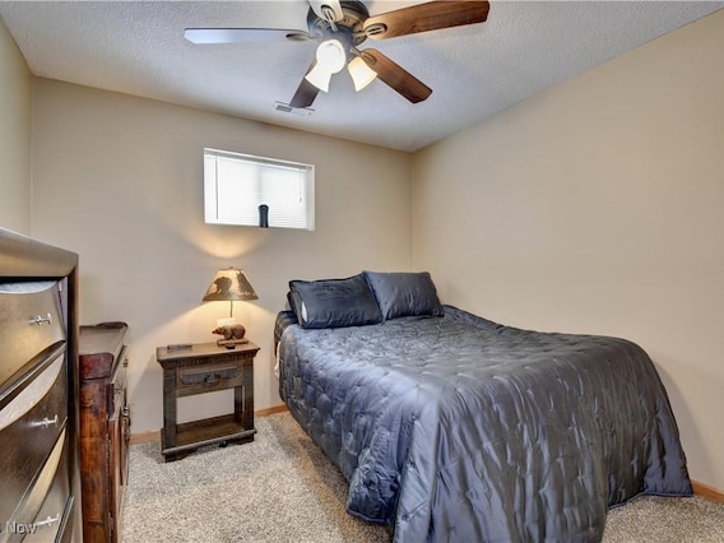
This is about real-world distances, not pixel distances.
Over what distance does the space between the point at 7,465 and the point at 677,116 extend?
2.90 metres

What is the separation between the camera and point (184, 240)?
9.27 feet

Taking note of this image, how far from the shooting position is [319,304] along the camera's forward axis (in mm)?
2695

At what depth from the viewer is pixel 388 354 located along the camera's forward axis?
6.05ft

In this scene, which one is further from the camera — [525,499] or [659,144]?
[659,144]

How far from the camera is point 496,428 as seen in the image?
50.1 inches

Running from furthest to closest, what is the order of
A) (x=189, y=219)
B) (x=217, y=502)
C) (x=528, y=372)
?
1. (x=189, y=219)
2. (x=217, y=502)
3. (x=528, y=372)

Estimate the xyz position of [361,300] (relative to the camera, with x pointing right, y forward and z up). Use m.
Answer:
(0.00, 2.86, -0.23)

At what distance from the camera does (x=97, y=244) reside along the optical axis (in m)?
2.56

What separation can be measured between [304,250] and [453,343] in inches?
67.3

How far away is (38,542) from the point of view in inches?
27.2

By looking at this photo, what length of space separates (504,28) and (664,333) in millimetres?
1901

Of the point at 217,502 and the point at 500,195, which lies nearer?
the point at 217,502

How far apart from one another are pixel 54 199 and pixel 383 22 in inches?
93.1

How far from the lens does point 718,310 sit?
5.94 feet

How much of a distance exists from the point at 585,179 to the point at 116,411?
112 inches

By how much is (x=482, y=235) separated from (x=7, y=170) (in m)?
3.14

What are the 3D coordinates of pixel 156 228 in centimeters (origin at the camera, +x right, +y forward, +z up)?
(-151, 274, 31)

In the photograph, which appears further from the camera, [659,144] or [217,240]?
[217,240]

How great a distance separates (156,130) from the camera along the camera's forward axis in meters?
2.74

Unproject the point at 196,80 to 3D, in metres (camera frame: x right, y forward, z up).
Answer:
(-1.10, 2.48, 1.28)

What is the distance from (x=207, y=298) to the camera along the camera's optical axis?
2641mm

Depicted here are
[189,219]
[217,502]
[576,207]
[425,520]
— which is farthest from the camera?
[189,219]
